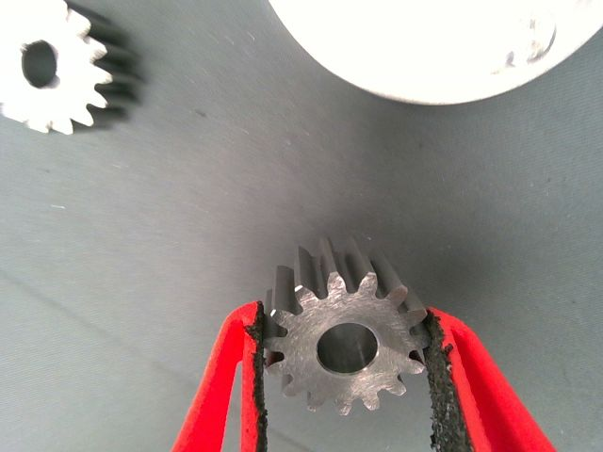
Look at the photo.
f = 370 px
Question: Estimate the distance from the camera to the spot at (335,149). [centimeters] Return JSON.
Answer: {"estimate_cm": 13.9}

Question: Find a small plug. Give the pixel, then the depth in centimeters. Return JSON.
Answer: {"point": null, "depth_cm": null}

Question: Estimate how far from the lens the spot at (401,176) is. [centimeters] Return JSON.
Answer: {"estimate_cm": 14.2}

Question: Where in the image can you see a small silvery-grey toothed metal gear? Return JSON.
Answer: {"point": [343, 344]}

